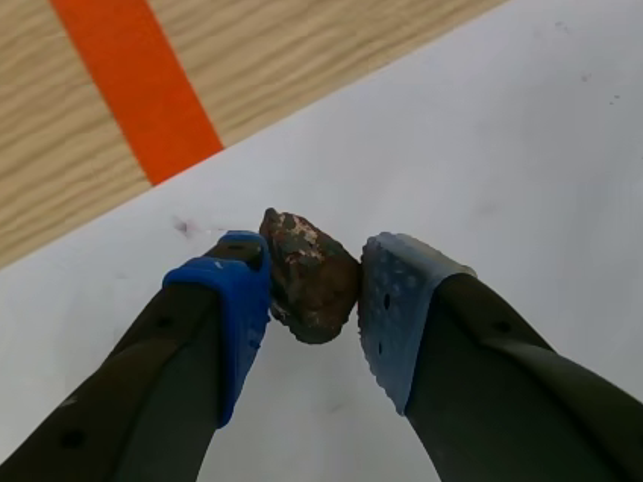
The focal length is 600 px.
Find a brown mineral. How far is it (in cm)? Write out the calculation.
Position in the image: (308, 278)
Edge pixels: (305, 219), (324, 343)
Apparent size = sqrt((324 - 305)^2 + (343 - 219)^2) = 125 px
Physical size ≈ 3.1 cm
Depth = focal length * physical size / apparent size = 600 * 3.1 / 125 = 14.9 cm
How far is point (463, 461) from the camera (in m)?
0.106
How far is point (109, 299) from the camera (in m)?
0.151
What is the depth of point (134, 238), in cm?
14.7
